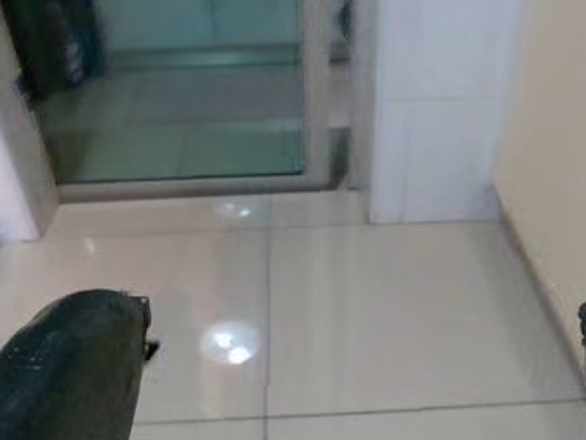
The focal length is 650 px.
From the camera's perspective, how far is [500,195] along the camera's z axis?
3.824ft

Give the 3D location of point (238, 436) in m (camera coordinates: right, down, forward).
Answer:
(-0.078, 0.310, 0.914)

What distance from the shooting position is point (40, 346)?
0.075 meters

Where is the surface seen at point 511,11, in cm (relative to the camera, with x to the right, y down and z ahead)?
(35.0, -33.1, 102.5)

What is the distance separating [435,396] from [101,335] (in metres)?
0.916

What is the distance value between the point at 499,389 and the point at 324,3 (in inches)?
28.86

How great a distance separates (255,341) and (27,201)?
21.67 inches

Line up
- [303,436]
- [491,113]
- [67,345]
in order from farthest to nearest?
1. [491,113]
2. [303,436]
3. [67,345]

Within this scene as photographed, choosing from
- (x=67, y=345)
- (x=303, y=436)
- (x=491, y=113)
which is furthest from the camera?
(x=491, y=113)

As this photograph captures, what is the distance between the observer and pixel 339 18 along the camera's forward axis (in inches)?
47.55

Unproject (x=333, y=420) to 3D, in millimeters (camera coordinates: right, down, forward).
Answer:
(60, 290, 919)

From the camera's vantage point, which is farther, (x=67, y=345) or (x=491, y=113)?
(x=491, y=113)

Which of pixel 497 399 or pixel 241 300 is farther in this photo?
pixel 241 300

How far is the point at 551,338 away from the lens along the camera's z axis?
998 mm

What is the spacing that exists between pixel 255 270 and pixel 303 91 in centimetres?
36.6

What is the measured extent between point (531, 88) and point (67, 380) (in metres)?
1.048

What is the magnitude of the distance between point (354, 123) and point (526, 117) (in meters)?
0.349

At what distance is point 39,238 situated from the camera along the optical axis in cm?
131.4

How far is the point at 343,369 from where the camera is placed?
989 mm

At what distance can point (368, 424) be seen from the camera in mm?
908

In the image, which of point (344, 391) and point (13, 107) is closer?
point (344, 391)

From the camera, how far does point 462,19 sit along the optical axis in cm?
103.6

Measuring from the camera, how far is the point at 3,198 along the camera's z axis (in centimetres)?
125.4
